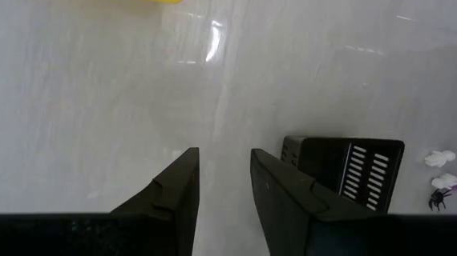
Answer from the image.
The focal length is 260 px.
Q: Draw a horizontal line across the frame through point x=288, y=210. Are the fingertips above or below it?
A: above
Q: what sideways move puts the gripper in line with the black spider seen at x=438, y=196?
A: 0.303 m to the right
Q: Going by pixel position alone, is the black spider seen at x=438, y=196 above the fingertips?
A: no
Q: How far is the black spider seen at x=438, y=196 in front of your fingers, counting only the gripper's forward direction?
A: roughly 0.190 m
